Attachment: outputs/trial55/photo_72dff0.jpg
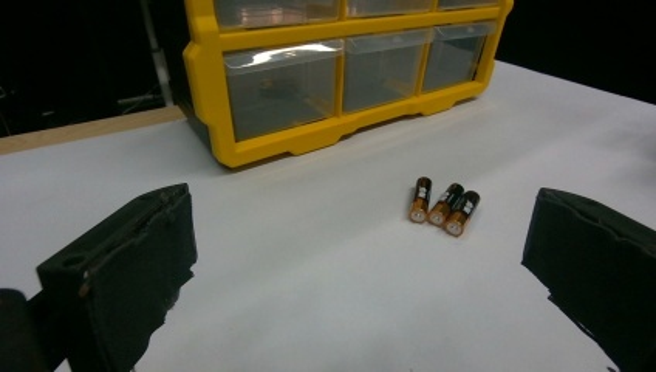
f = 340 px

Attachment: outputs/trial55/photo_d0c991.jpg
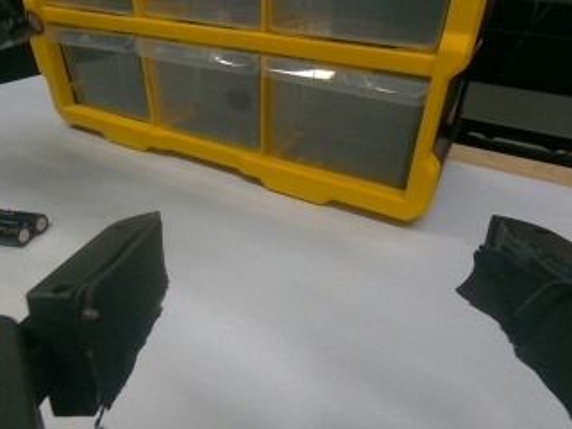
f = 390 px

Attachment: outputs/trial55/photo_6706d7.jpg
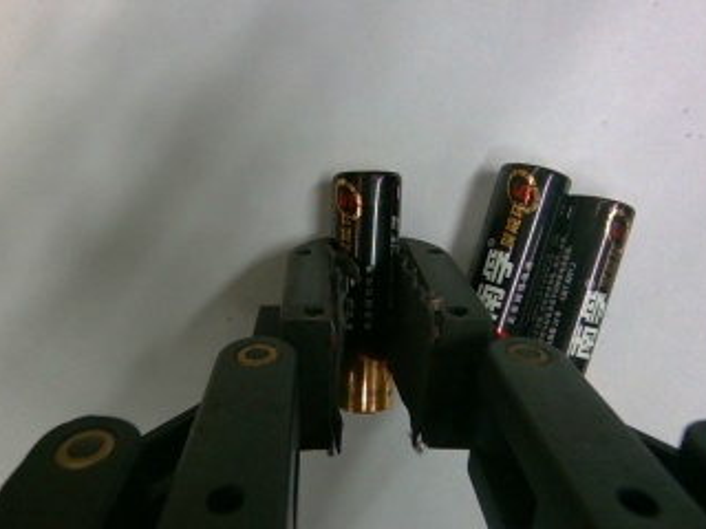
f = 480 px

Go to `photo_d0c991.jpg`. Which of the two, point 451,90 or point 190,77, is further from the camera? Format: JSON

{"result": "point 190,77"}

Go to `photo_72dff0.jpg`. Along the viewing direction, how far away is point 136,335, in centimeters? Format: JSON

{"result_cm": 7}

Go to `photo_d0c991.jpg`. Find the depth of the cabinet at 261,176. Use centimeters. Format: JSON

{"result_cm": 32}

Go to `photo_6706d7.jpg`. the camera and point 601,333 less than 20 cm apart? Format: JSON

{"result": true}

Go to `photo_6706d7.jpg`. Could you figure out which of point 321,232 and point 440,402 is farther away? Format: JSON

{"result": "point 321,232"}

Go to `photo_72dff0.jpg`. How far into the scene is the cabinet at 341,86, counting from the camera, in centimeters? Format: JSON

{"result_cm": 34}

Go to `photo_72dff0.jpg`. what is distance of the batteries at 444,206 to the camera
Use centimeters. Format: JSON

{"result_cm": 26}

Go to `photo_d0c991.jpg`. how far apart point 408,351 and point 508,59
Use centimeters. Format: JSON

{"result_cm": 173}

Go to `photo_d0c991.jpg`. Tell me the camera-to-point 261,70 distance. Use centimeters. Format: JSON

{"result_cm": 28}

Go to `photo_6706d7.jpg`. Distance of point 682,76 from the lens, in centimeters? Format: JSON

{"result_cm": 11}

